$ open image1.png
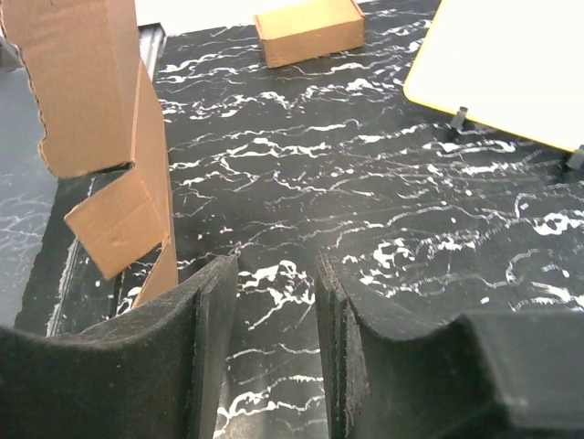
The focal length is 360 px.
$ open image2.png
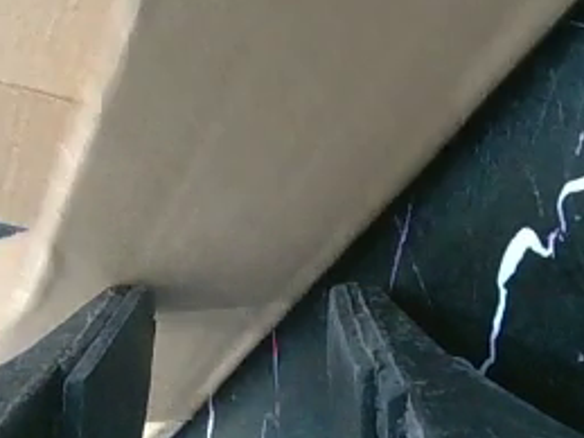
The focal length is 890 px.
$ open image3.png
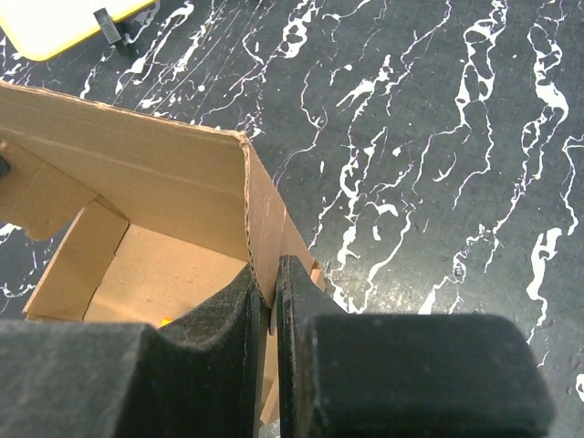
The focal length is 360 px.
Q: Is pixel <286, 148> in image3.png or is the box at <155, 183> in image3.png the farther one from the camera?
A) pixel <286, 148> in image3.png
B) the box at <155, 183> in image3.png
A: A) pixel <286, 148> in image3.png
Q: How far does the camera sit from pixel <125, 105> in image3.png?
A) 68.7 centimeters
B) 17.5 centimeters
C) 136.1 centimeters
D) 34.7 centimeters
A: D) 34.7 centimeters
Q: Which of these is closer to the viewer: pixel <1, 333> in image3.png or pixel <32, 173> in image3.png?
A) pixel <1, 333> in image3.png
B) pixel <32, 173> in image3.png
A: A) pixel <1, 333> in image3.png
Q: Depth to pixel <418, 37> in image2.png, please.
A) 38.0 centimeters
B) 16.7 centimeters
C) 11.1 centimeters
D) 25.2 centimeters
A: C) 11.1 centimeters
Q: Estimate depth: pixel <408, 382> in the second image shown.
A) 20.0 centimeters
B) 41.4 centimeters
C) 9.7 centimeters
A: C) 9.7 centimeters
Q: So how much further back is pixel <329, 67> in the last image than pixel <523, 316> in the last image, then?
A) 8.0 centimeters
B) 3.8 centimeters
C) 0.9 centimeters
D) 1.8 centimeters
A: A) 8.0 centimeters
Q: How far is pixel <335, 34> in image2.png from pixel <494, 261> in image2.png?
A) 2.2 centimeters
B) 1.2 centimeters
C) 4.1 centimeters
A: C) 4.1 centimeters
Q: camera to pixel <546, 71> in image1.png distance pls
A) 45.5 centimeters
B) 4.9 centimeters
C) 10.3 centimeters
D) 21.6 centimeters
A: A) 45.5 centimeters
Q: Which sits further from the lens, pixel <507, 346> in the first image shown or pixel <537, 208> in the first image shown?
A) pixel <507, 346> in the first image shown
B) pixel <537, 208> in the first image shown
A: B) pixel <537, 208> in the first image shown
